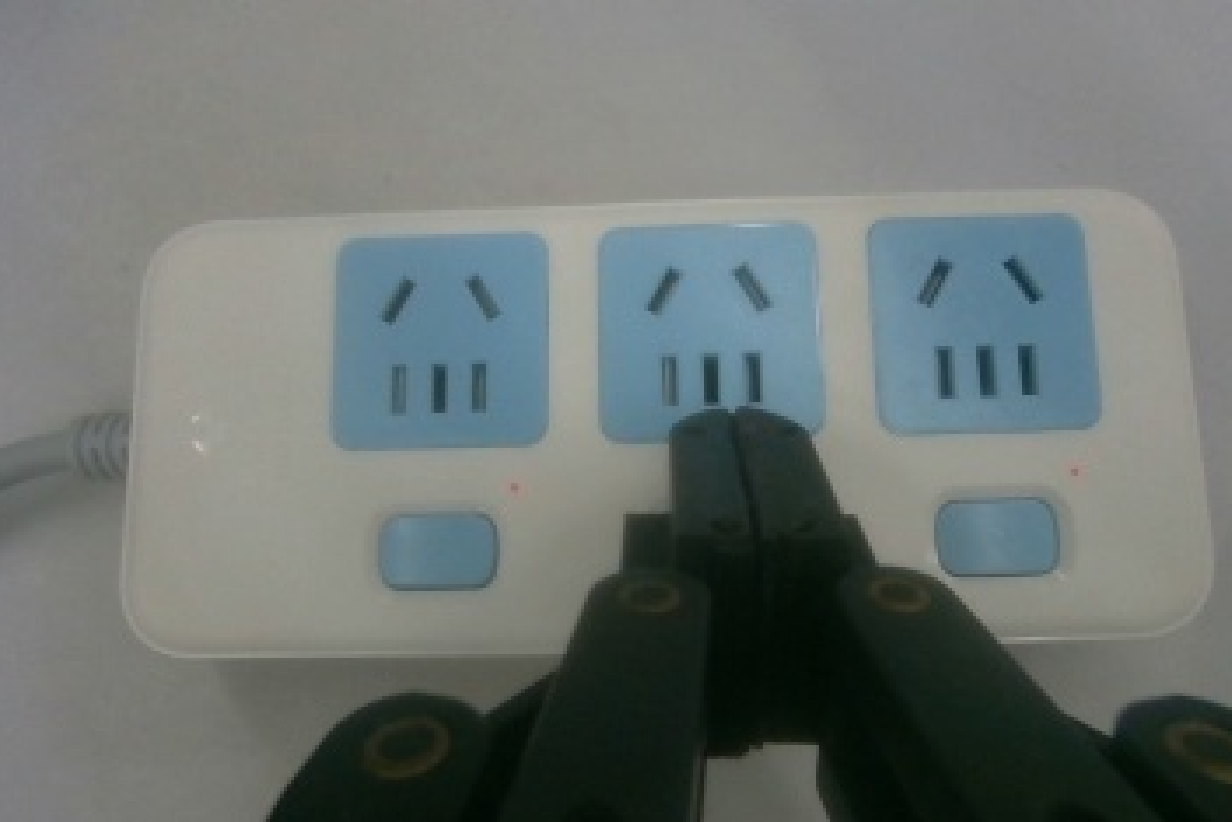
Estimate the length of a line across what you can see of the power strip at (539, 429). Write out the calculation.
Physical span ≈ 16.2 cm
Edges: (133, 442), (1193, 410)
Span in pixels = sqrt((1193 - 133)^2 + (442 - 410)^2) = 1060 px
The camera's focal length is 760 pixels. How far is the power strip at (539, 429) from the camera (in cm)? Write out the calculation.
Distance = focal length * physical span / span in pixels = 760 * 16.2 / 1060 = 11.6 cm
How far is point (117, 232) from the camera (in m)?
0.15
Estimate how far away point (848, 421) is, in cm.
11.4
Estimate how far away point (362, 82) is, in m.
0.16
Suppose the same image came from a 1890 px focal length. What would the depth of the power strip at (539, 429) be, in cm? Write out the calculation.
Distance = focal length * physical span / span in pixels = 1890 * 16.2 / 1060 = 28.9 cm
